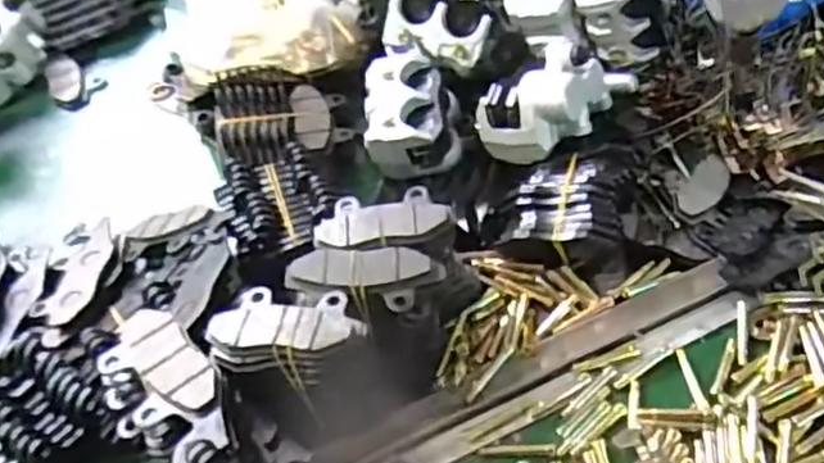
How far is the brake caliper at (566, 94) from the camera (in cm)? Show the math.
Edges: (485, 150), (601, 64)
Physical size ≈ 9.7 cm
Size in the image = √((601 - 485)² + (150 - 64)²) = 144 px
Focal length ≈ 770 px
Depth = focal length × physical size / size in the image = 770 × 9.7 / 144 = 51.9 cm
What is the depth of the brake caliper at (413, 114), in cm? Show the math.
Edges: (413, 48), (413, 179)
Physical size ≈ 8.9 cm
Size in the image = 179 - 48 = 131 px
Depth = focal length × physical size / size in the image = 770 × 8.9 / 131 = 52.3 cm
